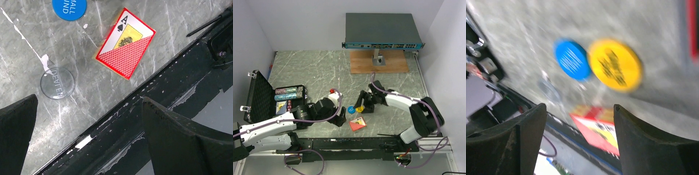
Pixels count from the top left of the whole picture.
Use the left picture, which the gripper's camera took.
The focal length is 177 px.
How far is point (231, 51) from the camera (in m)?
0.34
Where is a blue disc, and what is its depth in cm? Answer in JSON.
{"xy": [69, 2], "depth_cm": 25.5}
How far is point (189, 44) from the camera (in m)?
0.33
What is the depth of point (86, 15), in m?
0.27
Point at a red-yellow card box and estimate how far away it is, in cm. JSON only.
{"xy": [125, 43], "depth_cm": 26.9}
